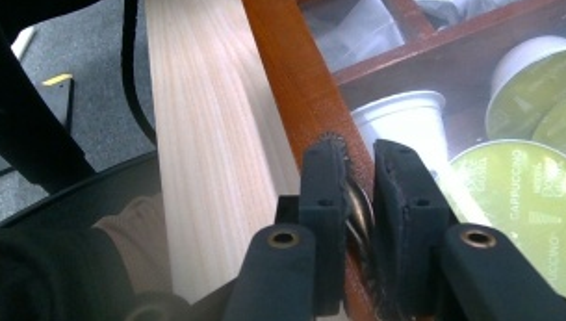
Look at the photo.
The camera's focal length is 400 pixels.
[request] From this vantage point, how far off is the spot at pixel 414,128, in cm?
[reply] About 13.1 centimeters
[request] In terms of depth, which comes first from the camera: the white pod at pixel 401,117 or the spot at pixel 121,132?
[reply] The white pod at pixel 401,117
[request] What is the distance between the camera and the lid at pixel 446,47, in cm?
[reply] About 15.2 centimeters
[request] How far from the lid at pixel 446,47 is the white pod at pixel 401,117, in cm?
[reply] About 4.1 centimeters
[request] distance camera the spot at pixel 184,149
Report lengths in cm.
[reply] About 23.2 centimeters
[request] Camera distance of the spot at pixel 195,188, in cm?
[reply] About 21.5 centimeters
